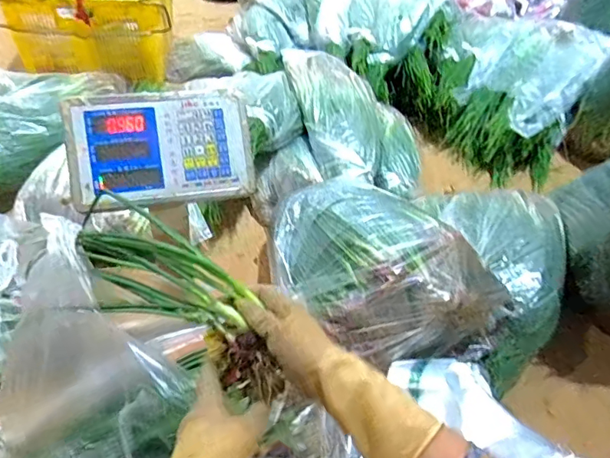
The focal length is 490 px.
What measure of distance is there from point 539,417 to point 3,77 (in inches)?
57.50

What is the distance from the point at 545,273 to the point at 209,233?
0.716 metres

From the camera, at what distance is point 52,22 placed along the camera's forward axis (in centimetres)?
132.9

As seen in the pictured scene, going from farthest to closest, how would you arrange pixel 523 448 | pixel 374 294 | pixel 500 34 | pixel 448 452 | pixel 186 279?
pixel 500 34, pixel 374 294, pixel 523 448, pixel 186 279, pixel 448 452

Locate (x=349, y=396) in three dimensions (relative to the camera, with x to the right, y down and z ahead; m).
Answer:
(0.036, 0.135, 0.397)

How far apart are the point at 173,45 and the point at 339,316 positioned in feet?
4.267

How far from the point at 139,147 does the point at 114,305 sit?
0.250m

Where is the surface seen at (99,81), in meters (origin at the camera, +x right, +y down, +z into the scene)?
(-0.571, -0.408, 1.340)

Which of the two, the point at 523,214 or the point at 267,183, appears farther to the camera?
the point at 267,183

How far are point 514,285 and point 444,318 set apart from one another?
249 millimetres

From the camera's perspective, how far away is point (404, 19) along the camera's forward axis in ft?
5.035

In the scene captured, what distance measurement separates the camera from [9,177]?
1104 millimetres

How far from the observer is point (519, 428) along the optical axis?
64.9cm

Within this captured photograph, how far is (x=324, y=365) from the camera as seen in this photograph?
40.6 cm

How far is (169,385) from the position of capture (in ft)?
1.483

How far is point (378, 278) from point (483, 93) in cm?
89.5

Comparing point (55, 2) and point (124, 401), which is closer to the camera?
point (124, 401)

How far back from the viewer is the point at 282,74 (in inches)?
52.72

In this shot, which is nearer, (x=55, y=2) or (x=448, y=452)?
(x=448, y=452)

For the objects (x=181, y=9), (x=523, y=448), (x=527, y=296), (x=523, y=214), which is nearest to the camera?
(x=523, y=448)

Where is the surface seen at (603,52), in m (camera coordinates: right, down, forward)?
(0.889, -0.525, 1.500)

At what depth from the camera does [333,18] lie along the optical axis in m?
1.551

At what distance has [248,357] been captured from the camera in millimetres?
443
